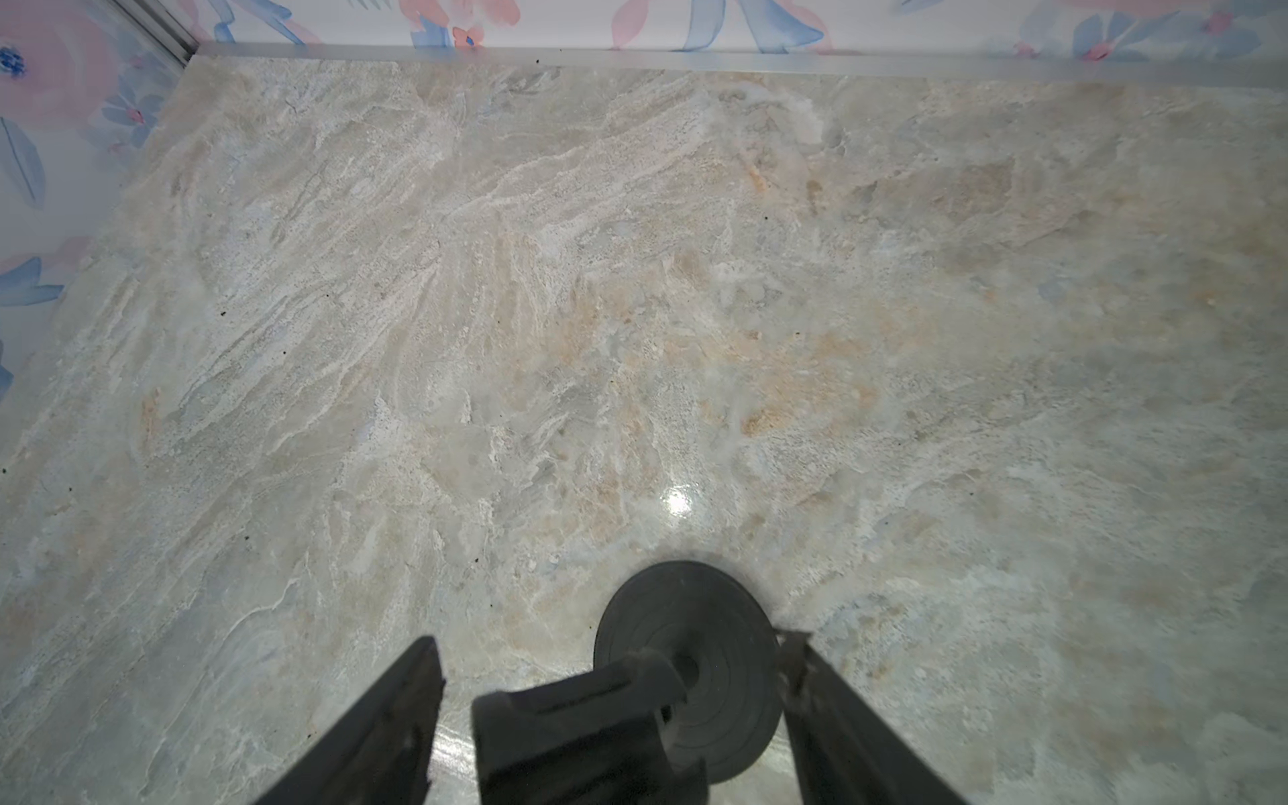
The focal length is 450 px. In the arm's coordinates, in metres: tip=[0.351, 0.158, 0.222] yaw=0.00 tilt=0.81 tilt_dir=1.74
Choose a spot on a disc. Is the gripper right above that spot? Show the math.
Disc: at (681, 610)
Going straight down, the gripper lands at: (633, 643)
Error right in the picture ≈ 0.004 m
Error up in the picture ≈ -0.006 m (measured parallel to the ground, though from here the point appears above the landing spot)
Picture right, in the arm's axes = (cos(yaw), sin(yaw)) = (cos(0.00), sin(0.00)) = (1.000, 0.000)
Picture up, in the arm's axes = (-sin(yaw), cos(yaw)) = (0.000, 1.000)
Move = error right * picture right + error up * picture up = 0.004 * (1.000, 0.000) + (-0.006) * (0.000, 1.000) = (0.004, -0.006) m
New position = tip + move = (0.351, 0.158) + (0.004, -0.006) = (0.355, 0.152) m
Length of the move = sqrt(0.004^2 + (-0.006)^2) = 0.007 m
Lined up (within 0.02 m)? 0.007 < 0.02, so yes
